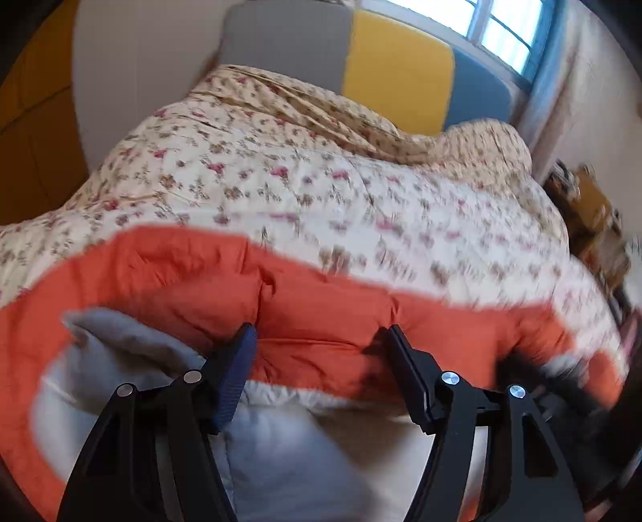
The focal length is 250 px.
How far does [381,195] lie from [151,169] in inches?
13.64

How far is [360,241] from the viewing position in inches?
8.25

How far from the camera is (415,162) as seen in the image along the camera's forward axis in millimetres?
684

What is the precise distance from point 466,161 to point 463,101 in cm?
23.3

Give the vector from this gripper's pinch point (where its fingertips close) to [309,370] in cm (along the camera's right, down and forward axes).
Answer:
(-0.5, 1.1, -2.6)

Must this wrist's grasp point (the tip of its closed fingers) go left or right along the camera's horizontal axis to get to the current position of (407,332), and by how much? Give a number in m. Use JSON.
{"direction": "right", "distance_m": 0.046}

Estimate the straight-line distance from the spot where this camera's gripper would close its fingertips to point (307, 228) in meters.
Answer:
0.104

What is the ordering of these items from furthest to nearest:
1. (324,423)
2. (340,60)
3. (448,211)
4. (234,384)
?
(340,60) → (448,211) → (324,423) → (234,384)

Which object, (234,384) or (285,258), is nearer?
(234,384)

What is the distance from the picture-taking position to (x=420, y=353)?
0.092 meters

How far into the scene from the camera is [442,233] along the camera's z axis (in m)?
0.251

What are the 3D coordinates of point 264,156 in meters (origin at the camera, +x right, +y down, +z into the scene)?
(-0.096, -0.190, 0.381)

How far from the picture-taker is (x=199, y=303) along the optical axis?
0.106 metres

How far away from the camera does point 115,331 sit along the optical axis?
0.082 meters

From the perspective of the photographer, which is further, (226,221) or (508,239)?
(508,239)

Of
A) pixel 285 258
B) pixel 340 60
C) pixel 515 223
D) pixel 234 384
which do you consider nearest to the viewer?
pixel 234 384

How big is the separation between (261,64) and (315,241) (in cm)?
65.2

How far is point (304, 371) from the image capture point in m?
0.104

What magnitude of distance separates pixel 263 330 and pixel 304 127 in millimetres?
673

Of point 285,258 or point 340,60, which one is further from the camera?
point 340,60

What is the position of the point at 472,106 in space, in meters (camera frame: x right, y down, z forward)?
(0.563, -0.602, 0.641)

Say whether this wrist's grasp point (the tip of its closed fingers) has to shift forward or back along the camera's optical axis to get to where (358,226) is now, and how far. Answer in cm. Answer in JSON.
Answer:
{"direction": "forward", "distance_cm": 9.4}

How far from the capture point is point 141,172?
10.35 inches

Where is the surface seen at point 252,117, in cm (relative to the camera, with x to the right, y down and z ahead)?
(-18.8, -41.6, 57.0)

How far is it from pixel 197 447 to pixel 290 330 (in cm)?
7.2

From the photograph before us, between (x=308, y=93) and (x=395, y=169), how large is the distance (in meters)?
0.352

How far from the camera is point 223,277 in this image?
0.120m
